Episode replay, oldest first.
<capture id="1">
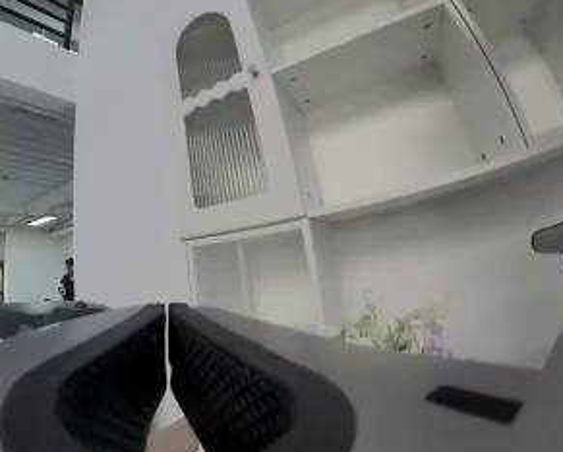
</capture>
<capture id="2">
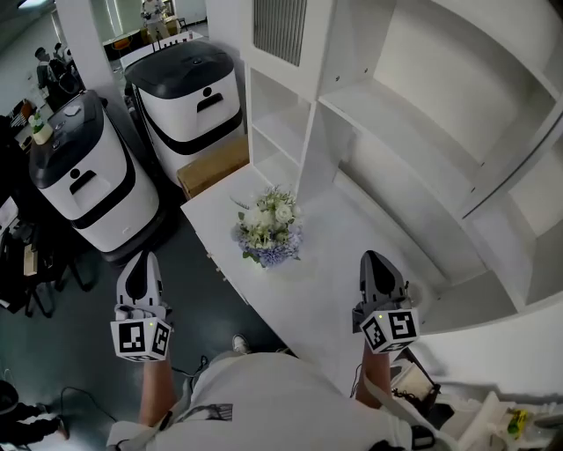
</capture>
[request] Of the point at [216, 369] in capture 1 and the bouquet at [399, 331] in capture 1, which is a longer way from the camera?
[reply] It would be the bouquet at [399, 331] in capture 1.
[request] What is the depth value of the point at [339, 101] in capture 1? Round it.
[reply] 79 centimeters or so.
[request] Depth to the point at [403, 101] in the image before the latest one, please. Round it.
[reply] It's roughly 74 centimeters from the lens.
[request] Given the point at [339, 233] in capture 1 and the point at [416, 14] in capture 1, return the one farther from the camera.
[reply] That would be the point at [339, 233] in capture 1.
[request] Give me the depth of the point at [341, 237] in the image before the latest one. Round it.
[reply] Approximately 83 centimeters.
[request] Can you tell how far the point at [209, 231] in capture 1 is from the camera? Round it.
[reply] It's roughly 63 centimeters from the lens.
